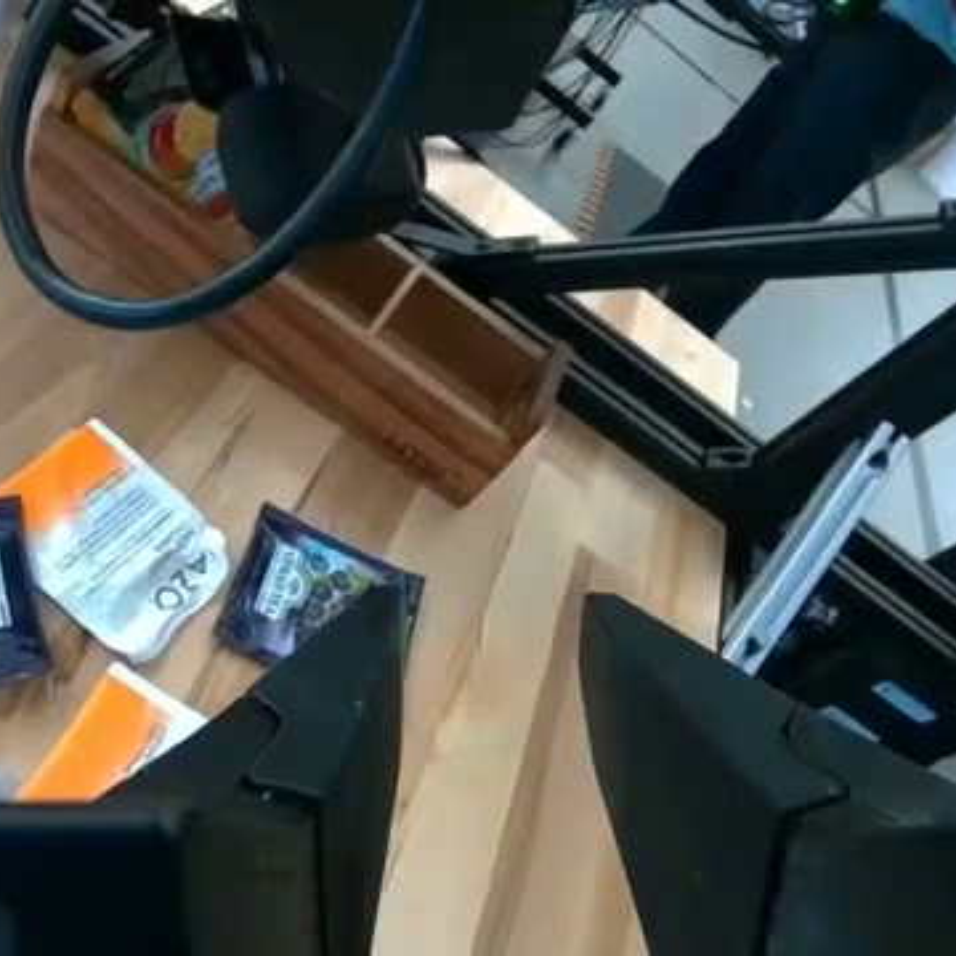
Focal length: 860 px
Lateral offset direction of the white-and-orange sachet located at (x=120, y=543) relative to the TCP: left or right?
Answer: Left, I think.
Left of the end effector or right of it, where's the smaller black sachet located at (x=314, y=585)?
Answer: For the smaller black sachet located at (x=314, y=585), it's left.
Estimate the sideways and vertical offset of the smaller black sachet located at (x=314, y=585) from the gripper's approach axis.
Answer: In the end effector's frame, pointing the fingers straight at the smaller black sachet located at (x=314, y=585) calls for a shift of 2.2 inches to the left and 3.8 inches down.
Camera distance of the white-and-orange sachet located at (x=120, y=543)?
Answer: 12.1 inches from the camera.
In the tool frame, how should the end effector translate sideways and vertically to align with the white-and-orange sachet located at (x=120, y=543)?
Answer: To line the gripper up with the white-and-orange sachet located at (x=120, y=543) in its own frame, it should move 4.8 inches to the left and 2.7 inches down.
